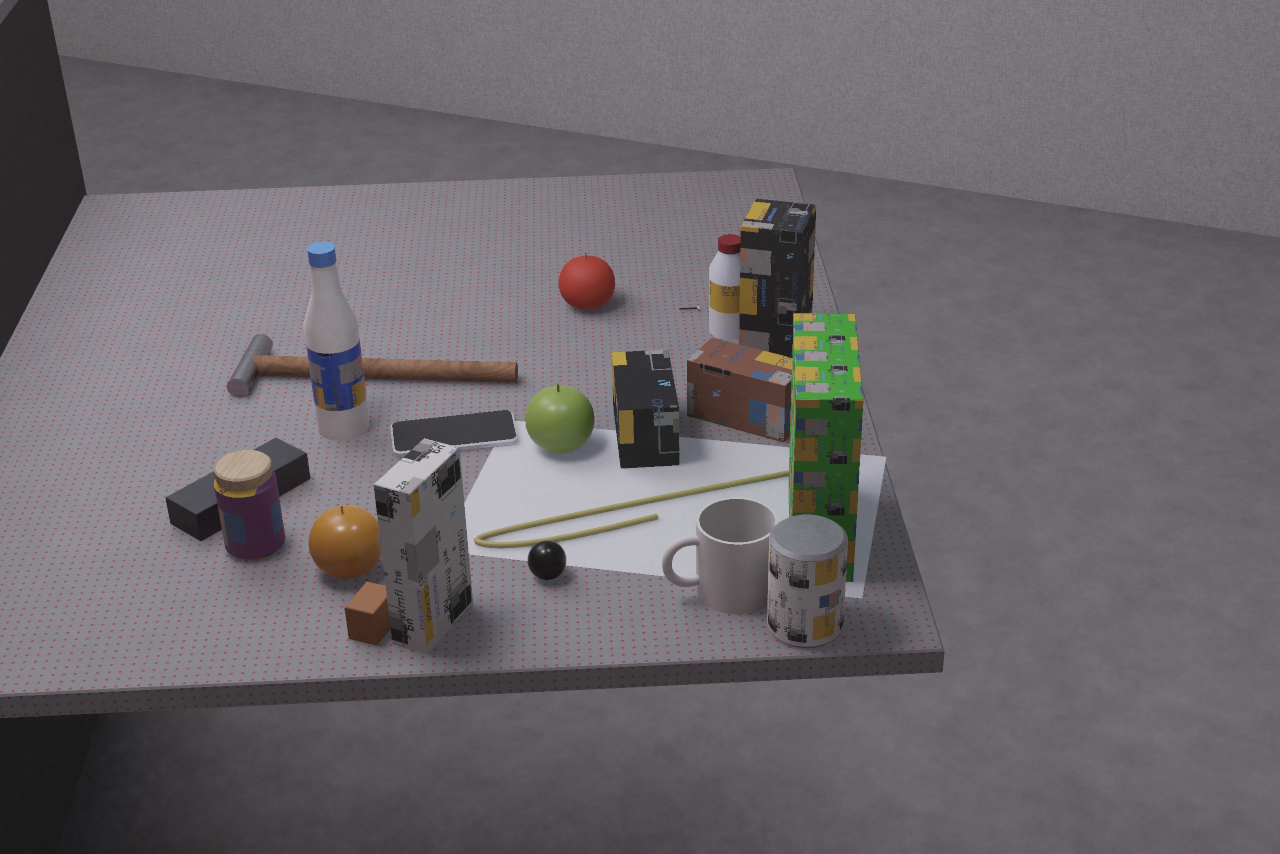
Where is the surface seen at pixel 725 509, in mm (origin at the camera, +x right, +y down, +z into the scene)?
(86, 83, 1757)

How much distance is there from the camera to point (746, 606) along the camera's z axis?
1728mm

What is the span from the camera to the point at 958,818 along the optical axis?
2.36 meters

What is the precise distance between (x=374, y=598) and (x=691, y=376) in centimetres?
50.1

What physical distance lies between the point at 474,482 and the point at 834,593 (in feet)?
1.55

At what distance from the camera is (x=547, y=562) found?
1761 millimetres

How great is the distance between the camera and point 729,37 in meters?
4.10

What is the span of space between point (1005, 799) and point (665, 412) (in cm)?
84.1

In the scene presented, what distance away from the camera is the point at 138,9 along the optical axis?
187.07 inches

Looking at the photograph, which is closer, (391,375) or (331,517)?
(331,517)

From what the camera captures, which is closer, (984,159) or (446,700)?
(446,700)

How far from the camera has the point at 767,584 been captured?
172.8 centimetres

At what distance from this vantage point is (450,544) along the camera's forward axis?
168.1 cm

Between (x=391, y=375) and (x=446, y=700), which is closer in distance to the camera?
(x=391, y=375)

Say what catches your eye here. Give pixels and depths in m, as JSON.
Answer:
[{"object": "can", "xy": [806, 580], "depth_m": 1.638}, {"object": "bottle", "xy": [334, 351], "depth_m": 1.956}]

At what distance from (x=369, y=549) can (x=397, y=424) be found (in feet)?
0.97

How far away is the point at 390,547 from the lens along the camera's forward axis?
1.64 m

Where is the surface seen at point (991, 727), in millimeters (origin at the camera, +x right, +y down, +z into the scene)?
(502, 429, 2509)
